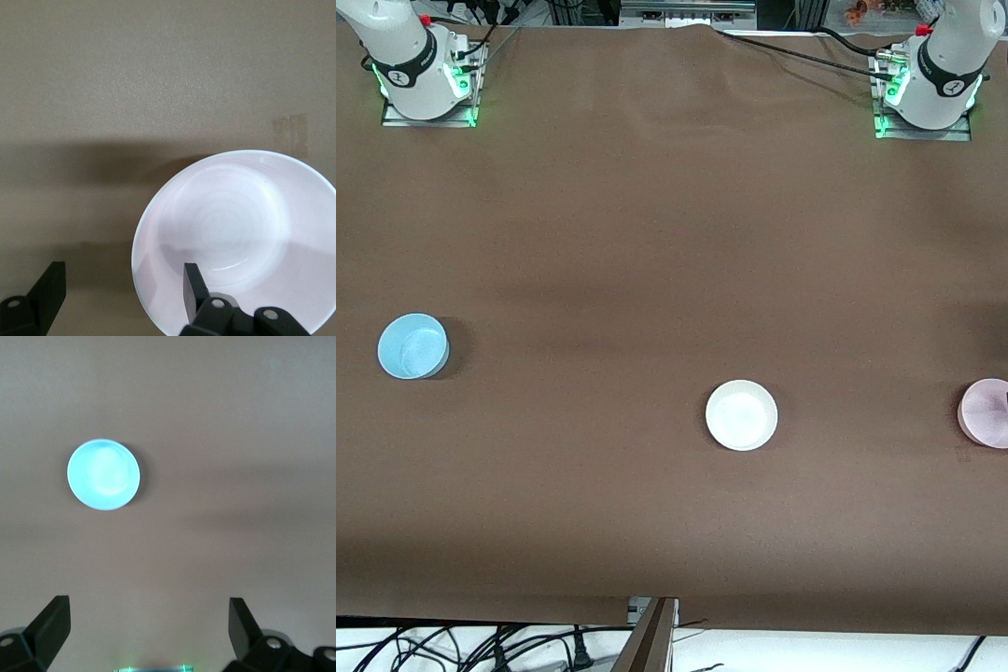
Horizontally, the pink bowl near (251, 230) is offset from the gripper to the right.
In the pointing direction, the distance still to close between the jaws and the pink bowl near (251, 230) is 0.020 m.
